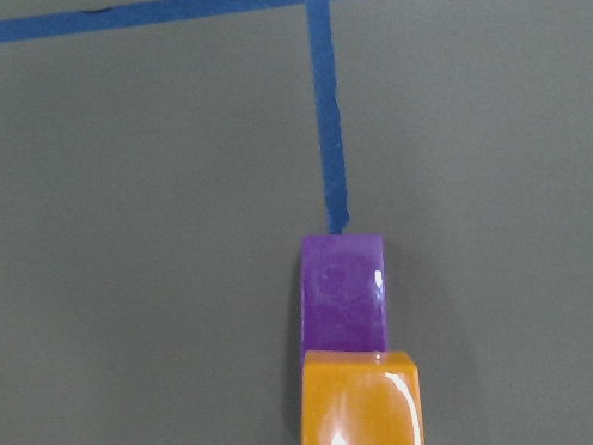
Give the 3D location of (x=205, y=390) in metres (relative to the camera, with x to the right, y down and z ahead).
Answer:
(-0.039, 0.072, 0.237)

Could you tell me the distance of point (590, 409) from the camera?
222 mm

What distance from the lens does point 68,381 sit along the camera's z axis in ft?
0.80

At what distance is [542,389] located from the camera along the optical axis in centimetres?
22.4

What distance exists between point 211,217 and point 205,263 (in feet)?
0.07

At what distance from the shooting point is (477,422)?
0.741 ft

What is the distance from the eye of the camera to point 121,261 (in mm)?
242

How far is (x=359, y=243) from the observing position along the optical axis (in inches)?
8.19

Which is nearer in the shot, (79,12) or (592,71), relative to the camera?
(592,71)

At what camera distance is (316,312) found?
202 mm

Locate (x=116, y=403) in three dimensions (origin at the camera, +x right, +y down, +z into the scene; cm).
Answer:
(-7.7, 7.8, 24.1)

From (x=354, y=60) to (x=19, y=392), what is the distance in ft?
0.67

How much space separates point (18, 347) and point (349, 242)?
0.15 meters

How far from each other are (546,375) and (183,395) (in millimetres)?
152

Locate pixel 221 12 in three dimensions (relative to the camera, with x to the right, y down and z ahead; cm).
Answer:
(-3.2, -9.1, 24.2)

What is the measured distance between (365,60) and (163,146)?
0.10m

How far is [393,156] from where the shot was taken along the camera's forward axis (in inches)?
9.17

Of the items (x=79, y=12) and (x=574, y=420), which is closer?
(x=574, y=420)

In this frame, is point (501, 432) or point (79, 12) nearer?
point (501, 432)

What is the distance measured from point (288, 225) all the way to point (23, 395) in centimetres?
13.7

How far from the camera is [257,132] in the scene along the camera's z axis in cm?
23.9
